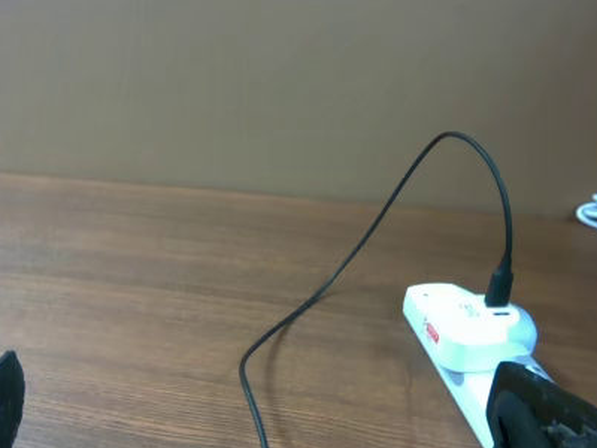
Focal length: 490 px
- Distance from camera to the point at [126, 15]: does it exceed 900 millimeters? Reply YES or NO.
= NO
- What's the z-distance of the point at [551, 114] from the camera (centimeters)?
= 57.8
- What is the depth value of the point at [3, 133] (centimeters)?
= 63.0
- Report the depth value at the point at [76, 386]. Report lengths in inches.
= 12.8
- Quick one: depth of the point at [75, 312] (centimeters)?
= 39.4
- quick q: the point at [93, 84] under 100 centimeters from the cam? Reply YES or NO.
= YES
